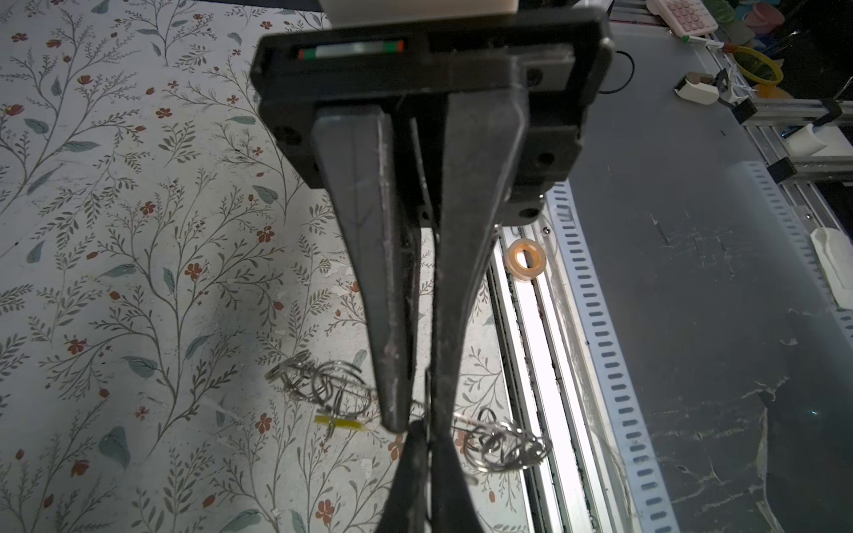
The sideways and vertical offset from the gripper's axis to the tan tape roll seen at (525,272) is 12.1 centimetres right and 7.8 centimetres down.
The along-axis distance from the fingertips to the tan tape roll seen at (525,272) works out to 25.1 centimetres.
